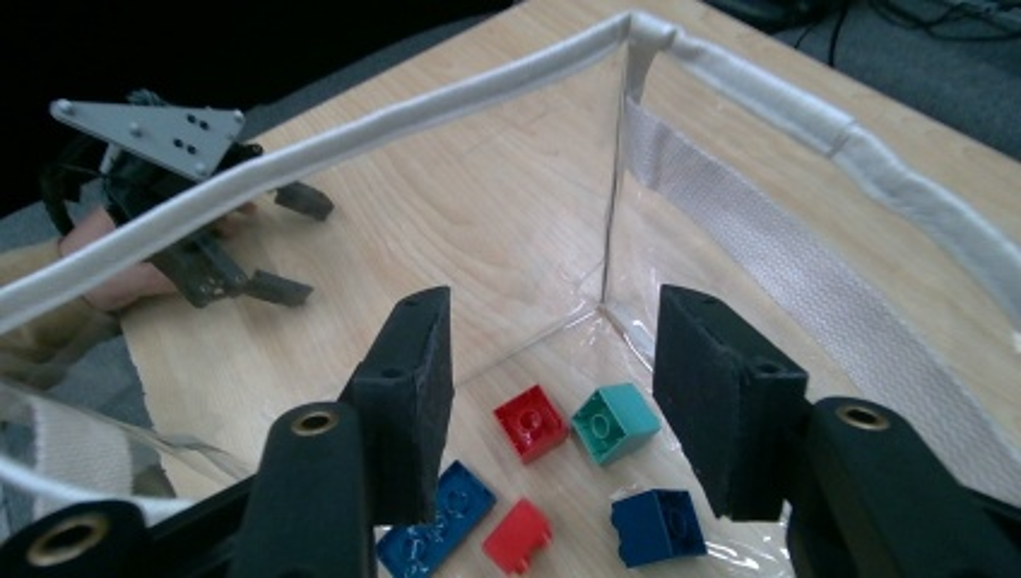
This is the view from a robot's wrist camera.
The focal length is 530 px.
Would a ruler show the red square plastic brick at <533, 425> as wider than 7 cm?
no
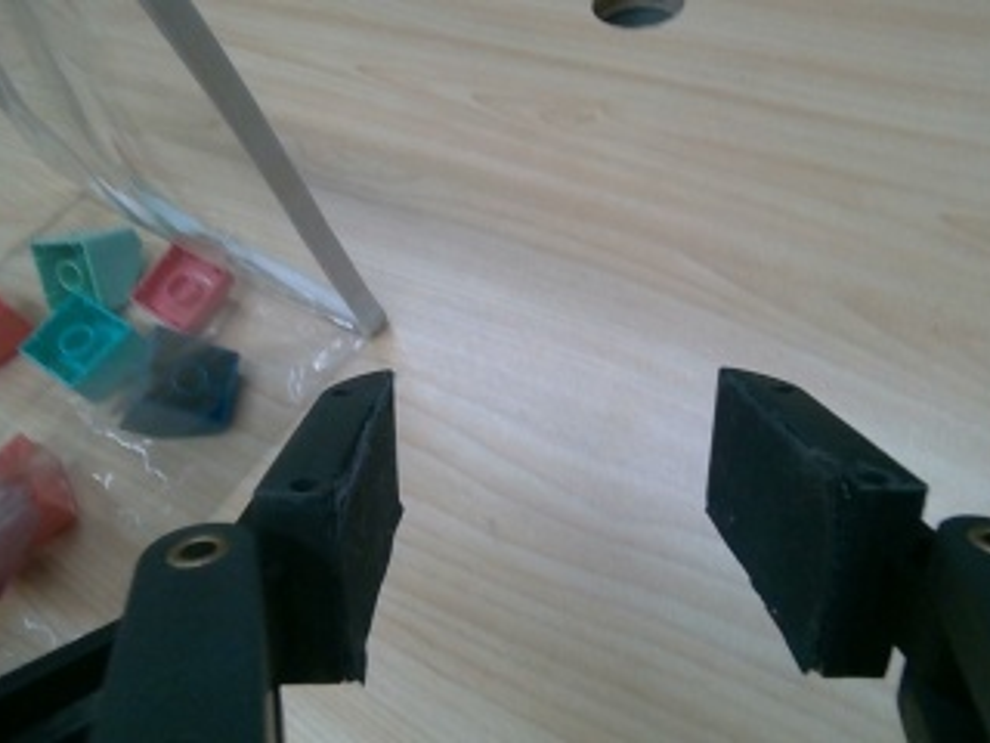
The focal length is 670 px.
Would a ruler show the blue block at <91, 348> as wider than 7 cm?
no
